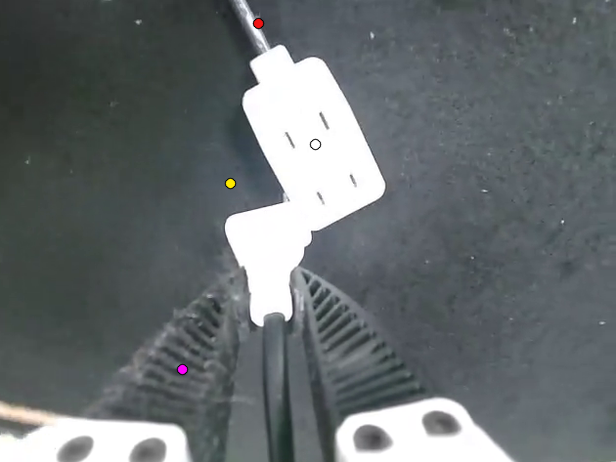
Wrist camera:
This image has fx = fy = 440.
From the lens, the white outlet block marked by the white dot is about 12.6 cm away.
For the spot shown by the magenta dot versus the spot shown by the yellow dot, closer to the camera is the spot shown by the magenta dot.
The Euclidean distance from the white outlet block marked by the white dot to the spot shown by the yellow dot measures 4.7 cm.
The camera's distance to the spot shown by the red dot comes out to 14.2 cm.
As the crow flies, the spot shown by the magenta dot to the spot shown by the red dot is 10.8 cm.
